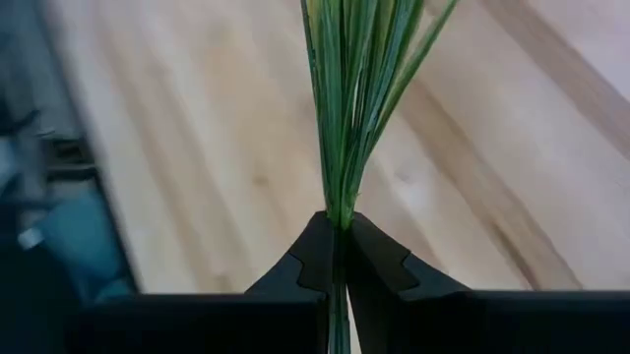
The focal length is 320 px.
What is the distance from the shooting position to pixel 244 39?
0.286 metres

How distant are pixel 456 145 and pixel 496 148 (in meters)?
0.023

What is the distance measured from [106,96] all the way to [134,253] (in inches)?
7.44

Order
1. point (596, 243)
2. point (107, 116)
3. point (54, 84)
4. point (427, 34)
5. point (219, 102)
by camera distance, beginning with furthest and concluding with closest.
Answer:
point (54, 84), point (107, 116), point (219, 102), point (427, 34), point (596, 243)

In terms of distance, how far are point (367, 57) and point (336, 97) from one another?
0.050 ft

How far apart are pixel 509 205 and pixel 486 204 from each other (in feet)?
0.039

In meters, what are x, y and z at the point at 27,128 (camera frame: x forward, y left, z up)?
(0.369, 0.335, 0.052)

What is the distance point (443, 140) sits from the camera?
20.7 cm

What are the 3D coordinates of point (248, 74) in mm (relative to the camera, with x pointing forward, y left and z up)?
(282, 57, 88)

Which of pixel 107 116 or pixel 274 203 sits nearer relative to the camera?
pixel 274 203

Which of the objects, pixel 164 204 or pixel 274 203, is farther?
pixel 164 204

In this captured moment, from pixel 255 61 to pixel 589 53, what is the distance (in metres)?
0.232

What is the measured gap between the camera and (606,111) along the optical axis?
0.170 m

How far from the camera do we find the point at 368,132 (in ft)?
0.324

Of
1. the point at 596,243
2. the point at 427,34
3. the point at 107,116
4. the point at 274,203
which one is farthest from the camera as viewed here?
the point at 107,116

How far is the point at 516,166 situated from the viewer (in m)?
0.188

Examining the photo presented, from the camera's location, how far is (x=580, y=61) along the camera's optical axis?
17.6 cm

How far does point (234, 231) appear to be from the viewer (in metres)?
0.280

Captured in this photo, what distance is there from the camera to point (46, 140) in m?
0.357

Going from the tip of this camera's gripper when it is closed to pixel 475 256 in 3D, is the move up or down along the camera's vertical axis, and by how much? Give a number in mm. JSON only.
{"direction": "down", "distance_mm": 33}

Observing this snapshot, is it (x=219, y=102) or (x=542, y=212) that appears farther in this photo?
(x=219, y=102)

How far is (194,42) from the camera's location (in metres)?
0.315

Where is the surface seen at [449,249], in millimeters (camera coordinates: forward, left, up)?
(201, -87, -49)

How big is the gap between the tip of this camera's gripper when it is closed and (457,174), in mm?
125

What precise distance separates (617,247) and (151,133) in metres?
0.383

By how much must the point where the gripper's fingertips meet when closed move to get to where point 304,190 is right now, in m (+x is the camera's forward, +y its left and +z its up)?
(0.141, 0.017, 0.005)

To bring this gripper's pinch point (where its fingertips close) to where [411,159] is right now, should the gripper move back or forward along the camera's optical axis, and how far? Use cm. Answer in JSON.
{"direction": "forward", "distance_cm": 10.6}
